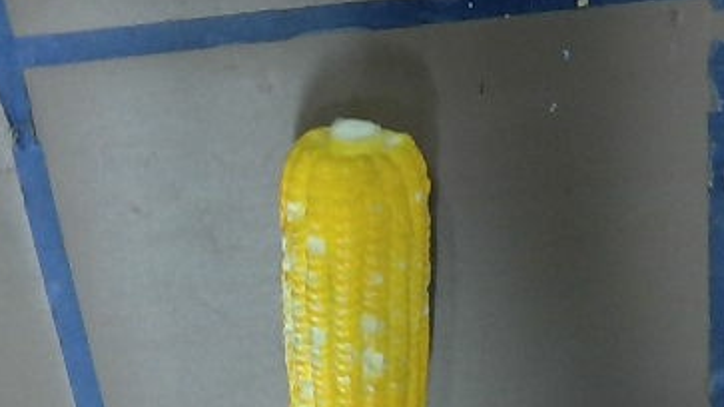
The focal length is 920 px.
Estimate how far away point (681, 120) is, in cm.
32.7
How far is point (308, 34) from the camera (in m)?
0.305
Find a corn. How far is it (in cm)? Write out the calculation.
Location: (356, 178)
Edges: (286, 361), (427, 361)
Span in the image = 427 - 286 = 141 px
Real span ~ 4.6 cm
Depth = focal length * real span / span in the image = 920 * 4.6 / 141 = 30.0 cm
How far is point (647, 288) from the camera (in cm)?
34.8
